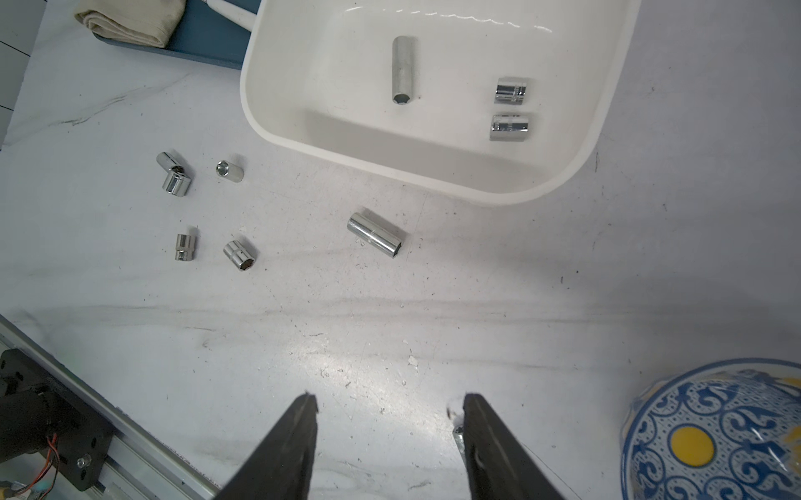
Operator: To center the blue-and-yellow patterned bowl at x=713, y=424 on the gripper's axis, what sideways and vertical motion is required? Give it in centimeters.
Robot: Move 20.1 cm right and 8.1 cm down.
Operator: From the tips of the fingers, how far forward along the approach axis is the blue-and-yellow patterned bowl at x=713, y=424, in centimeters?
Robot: It's 5.1 cm.
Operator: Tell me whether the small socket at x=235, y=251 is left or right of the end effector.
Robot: Should be left.
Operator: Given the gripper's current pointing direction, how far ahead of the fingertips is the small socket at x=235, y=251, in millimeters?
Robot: 175 mm in the pointing direction.
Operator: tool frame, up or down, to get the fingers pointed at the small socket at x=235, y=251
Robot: It's down.
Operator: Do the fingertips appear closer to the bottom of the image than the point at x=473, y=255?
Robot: Yes.
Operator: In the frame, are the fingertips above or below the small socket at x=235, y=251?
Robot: In the frame, the fingertips are below the small socket at x=235, y=251.
